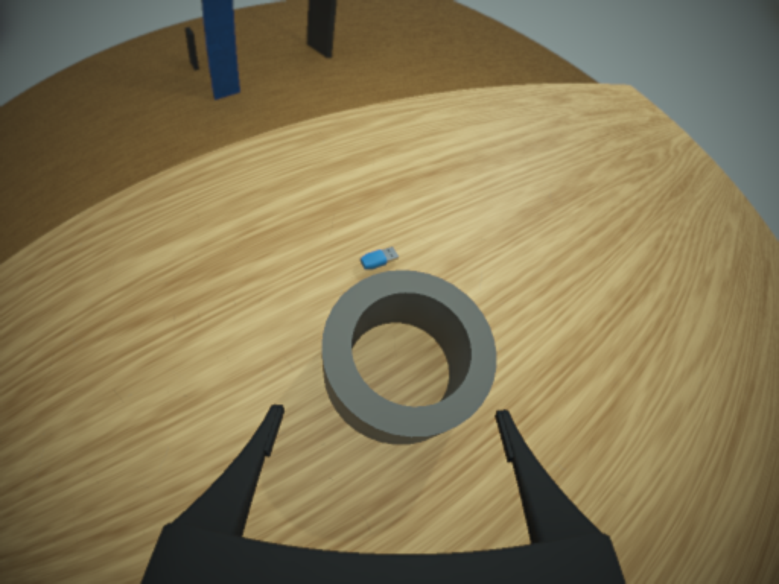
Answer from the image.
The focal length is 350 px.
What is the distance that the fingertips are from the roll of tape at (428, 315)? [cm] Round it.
It's 12 centimeters.
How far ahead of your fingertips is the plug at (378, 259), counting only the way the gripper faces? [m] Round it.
Still 0.17 meters.
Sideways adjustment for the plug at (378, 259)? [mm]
Close to 13 millimeters left.
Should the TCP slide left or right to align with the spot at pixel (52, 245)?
Left, I think.
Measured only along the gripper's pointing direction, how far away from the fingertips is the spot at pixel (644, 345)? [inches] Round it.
Still 6 inches.
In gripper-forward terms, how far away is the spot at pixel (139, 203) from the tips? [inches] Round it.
8 inches from the fingertips.
